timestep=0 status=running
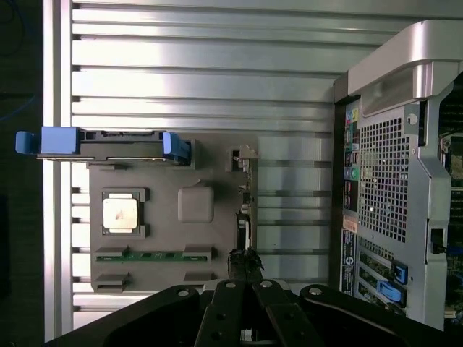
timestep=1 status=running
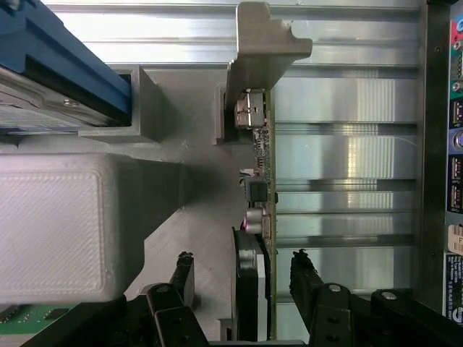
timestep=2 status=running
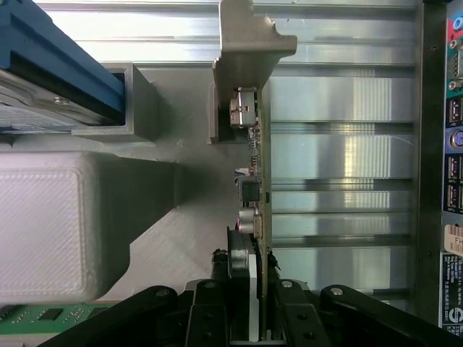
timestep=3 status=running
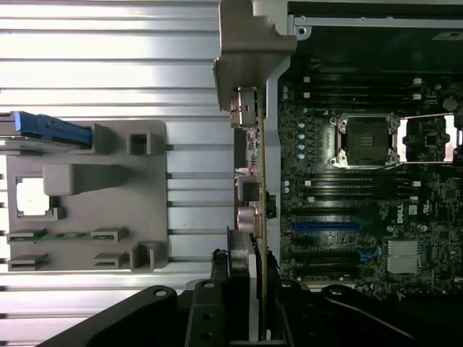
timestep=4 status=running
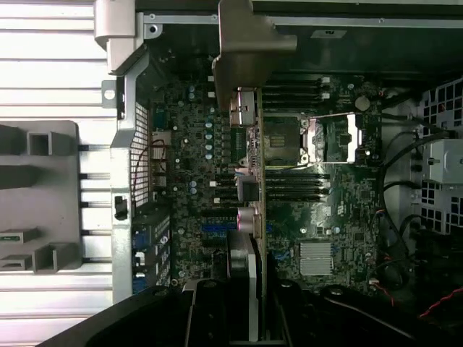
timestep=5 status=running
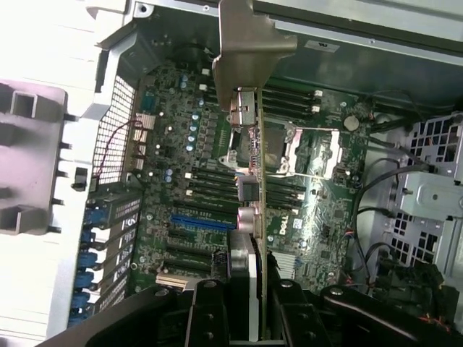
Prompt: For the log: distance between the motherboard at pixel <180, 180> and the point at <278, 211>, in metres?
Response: ~0.137 m

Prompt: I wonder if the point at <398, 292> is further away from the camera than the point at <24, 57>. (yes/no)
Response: no

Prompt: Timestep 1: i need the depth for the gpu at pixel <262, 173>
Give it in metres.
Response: ~0.129 m

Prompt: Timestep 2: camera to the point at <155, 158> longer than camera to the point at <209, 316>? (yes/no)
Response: yes

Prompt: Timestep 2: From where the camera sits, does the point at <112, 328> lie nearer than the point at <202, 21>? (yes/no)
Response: yes

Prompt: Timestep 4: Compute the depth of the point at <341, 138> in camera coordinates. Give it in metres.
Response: ~0.380 m

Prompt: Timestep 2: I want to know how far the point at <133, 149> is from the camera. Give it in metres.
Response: ~0.189 m

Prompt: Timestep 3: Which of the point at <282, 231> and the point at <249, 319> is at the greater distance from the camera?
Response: the point at <282, 231>

